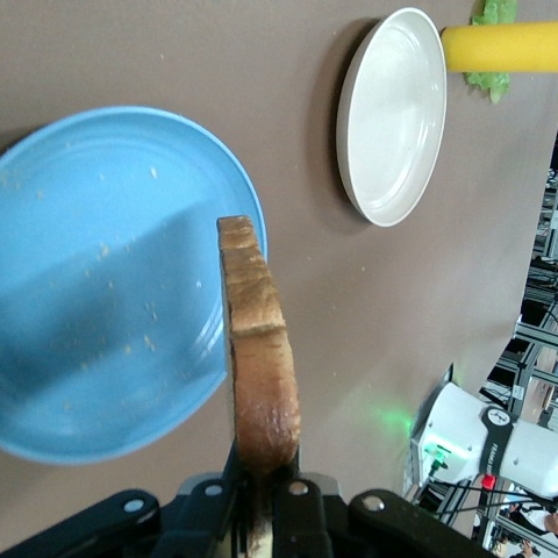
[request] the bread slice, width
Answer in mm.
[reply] 18 millimeters
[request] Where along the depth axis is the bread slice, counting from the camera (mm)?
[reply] 129 millimeters
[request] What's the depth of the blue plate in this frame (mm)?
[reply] 243 millimeters
